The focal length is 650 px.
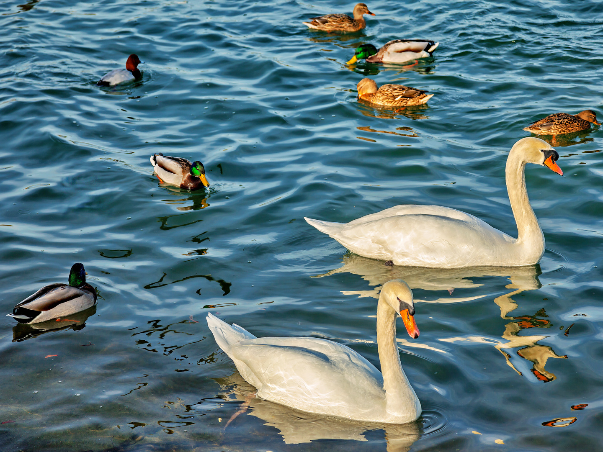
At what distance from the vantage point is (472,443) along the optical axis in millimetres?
4913

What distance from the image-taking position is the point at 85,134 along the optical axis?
11.5 meters

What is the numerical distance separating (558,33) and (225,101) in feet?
27.0

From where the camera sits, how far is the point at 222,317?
6.60m

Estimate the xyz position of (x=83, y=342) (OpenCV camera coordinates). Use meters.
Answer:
(-2.15, 1.15, 6.38)

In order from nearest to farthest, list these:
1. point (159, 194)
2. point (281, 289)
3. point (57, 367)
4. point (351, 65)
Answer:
point (57, 367)
point (281, 289)
point (159, 194)
point (351, 65)

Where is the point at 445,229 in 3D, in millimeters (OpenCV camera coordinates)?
(1639, 40, 7322)

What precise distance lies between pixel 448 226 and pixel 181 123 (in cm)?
645

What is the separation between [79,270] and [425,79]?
963 centimetres

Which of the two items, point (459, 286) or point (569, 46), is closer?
point (459, 286)

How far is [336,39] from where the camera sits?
668 inches

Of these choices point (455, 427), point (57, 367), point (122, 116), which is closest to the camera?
point (455, 427)

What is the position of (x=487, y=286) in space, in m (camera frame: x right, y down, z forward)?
(2.09, 0.68, 7.25)

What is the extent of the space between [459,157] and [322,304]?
4.70 metres

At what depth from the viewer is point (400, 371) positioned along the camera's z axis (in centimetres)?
508

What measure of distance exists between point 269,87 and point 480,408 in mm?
9653

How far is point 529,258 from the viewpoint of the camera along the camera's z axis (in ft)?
24.6

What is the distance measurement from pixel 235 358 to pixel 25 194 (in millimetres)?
5429

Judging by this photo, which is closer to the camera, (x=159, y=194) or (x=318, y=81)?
(x=159, y=194)

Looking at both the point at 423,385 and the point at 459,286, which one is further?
the point at 459,286

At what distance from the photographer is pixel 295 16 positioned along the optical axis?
18.3m

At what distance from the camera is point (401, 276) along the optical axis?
7414 mm

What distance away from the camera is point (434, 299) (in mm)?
6936
